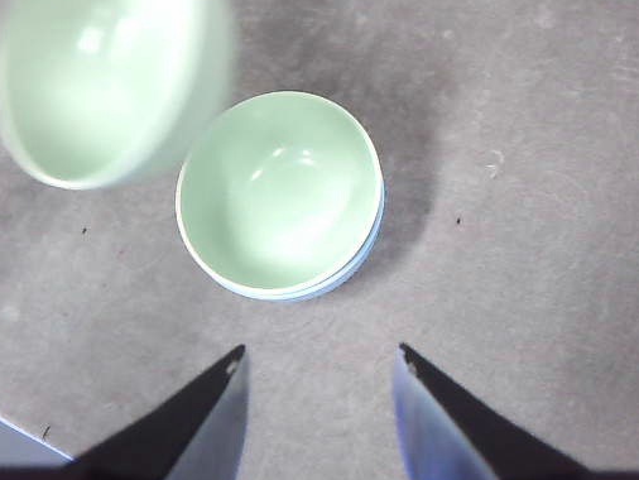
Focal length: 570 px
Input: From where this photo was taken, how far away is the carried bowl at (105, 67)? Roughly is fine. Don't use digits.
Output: Thirty-seven centimetres
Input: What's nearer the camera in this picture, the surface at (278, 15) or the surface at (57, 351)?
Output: The surface at (57, 351)
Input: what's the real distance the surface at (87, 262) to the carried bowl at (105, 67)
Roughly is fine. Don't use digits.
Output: Seventeen centimetres
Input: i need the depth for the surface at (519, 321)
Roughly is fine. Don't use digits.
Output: Thirty-seven centimetres
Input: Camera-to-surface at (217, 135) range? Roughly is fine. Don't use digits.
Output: Thirty-nine centimetres
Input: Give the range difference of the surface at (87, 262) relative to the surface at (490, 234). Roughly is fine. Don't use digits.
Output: Seven centimetres
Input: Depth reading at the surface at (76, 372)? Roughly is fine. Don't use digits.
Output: Forty-three centimetres
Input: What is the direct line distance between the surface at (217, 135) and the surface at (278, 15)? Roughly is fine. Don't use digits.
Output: Nineteen centimetres
